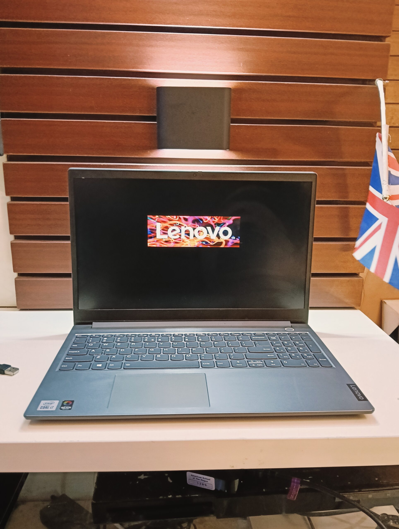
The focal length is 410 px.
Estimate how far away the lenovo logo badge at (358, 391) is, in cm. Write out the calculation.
Edges: (350, 383), (363, 401)
True size ≈ 2.5 cm
Apparent size = √((363 − 350)² + (401 − 383)²) = 22 px
Distance = focal length × true size / apparent size = 410 × 2.5 / 22 = 46.6 cm
